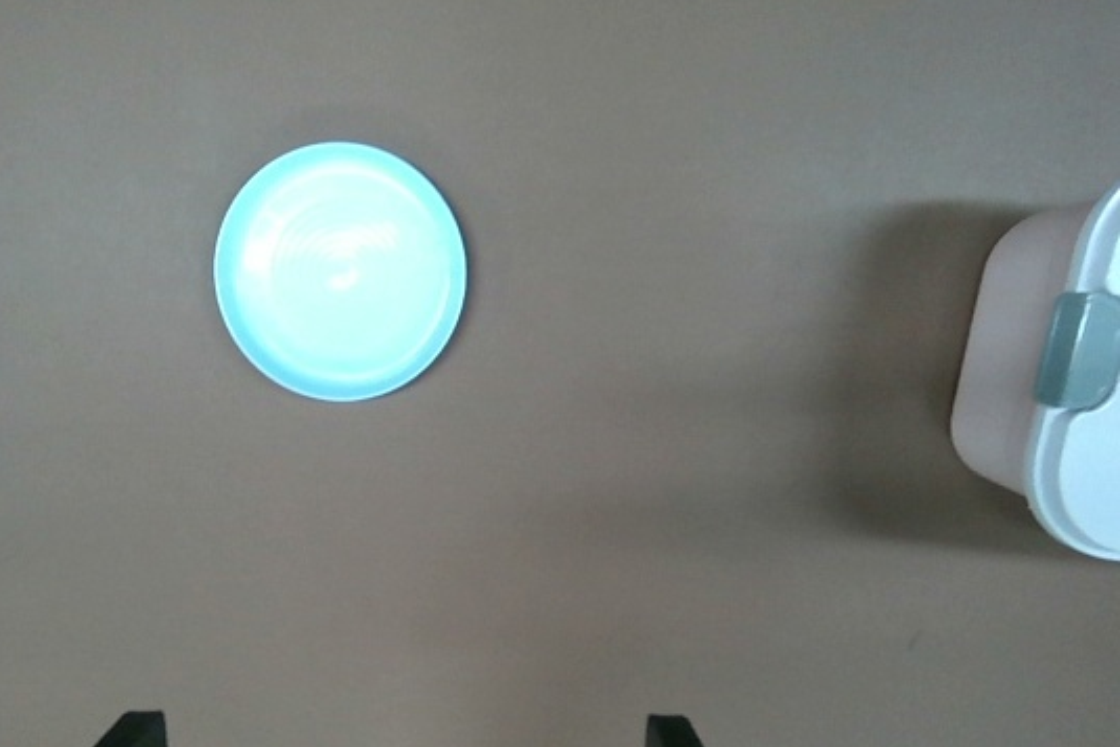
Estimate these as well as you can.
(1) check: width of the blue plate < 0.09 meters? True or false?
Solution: False.
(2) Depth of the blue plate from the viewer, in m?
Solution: 0.601
